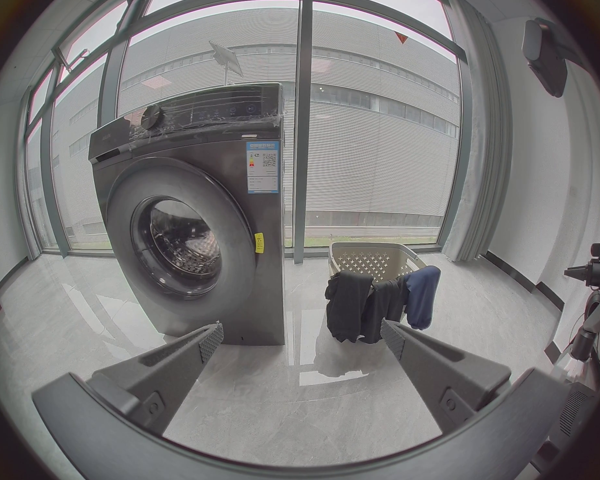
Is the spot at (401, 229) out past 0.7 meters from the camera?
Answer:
yes
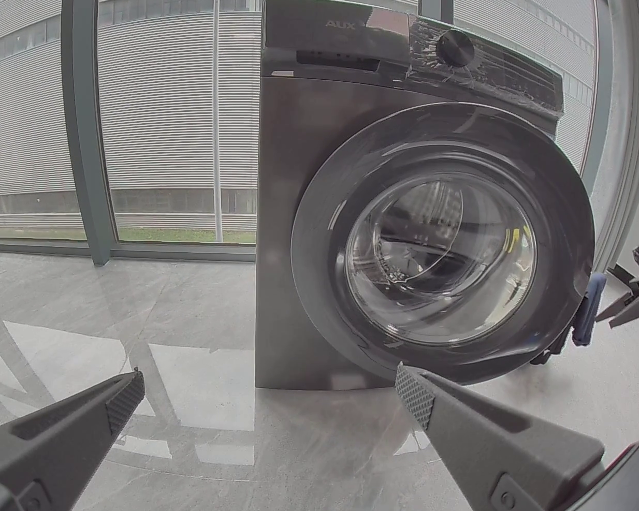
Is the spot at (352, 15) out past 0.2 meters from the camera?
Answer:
yes
